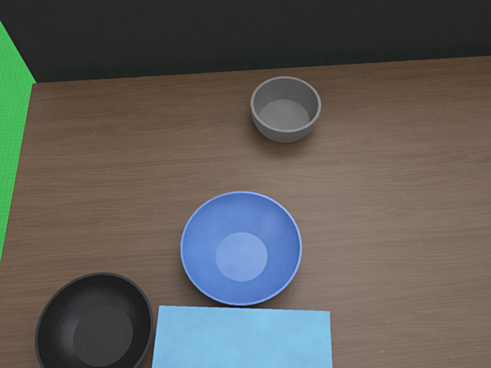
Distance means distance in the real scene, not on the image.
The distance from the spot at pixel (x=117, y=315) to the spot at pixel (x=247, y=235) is 18.4 cm.
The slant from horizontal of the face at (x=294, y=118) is 0 degrees.
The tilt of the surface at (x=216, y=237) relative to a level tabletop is 36 degrees.
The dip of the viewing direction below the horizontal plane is 61 degrees.
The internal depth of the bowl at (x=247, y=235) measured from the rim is 3.9 cm.
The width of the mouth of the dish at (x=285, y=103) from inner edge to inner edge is 9.0 cm.
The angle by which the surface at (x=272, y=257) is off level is 35 degrees.
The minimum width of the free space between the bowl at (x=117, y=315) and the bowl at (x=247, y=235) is 5.1 cm.
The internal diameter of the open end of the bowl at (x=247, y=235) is 13.9 cm.
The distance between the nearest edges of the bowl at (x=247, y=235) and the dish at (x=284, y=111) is 9.7 cm.
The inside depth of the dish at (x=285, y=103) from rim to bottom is 3.7 cm.
